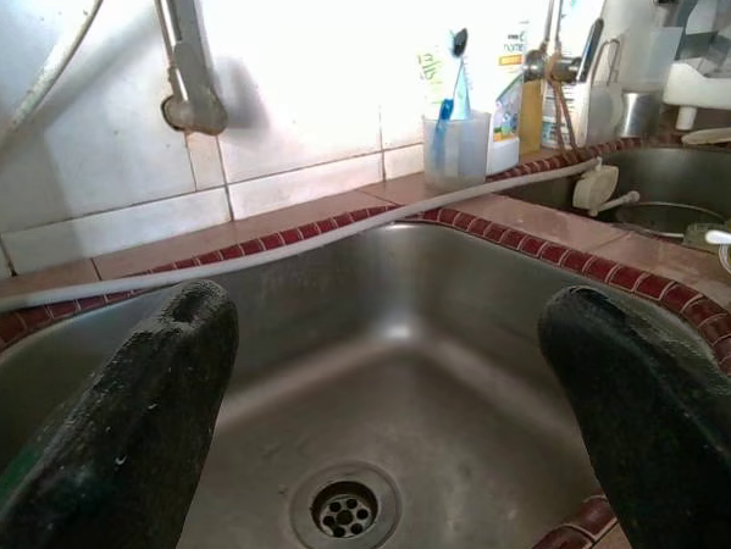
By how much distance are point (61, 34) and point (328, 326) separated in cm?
32.7

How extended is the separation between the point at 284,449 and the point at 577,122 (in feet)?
1.84

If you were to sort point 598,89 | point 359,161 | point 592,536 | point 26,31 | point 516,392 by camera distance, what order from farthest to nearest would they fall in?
point 598,89 → point 359,161 → point 516,392 → point 26,31 → point 592,536

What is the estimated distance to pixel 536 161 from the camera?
64.1 centimetres

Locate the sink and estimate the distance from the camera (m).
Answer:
(369, 353), 0.515 m

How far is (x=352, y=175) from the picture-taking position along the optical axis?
559 mm

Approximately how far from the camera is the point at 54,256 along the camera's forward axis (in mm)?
410

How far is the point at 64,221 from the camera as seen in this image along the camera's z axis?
0.41 meters

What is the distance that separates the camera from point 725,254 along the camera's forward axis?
0.29 m

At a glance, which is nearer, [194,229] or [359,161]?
[194,229]

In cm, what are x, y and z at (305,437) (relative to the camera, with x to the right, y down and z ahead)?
(-5.4, 14.7, 43.9)

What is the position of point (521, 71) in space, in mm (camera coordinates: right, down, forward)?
(178, -232, 565)

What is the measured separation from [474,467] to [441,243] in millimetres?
205

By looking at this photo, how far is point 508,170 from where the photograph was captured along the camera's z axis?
604 millimetres

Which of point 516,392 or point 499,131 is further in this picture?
point 499,131

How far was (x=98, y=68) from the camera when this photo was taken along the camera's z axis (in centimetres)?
38.5

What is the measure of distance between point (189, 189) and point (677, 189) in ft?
2.23

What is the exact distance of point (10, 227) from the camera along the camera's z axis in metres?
0.39
